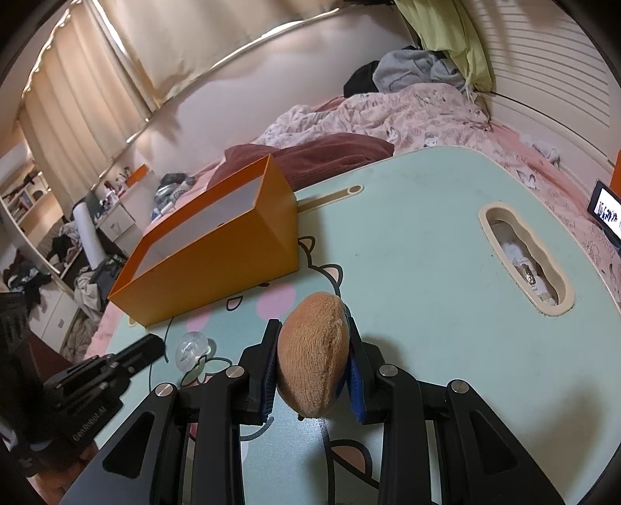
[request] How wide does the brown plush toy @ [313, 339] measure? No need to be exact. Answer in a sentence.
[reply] The real width of the brown plush toy @ [313, 339] is roughly 3cm.
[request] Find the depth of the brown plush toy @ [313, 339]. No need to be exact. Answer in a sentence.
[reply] The range from the camera to the brown plush toy @ [313, 339] is 9cm.
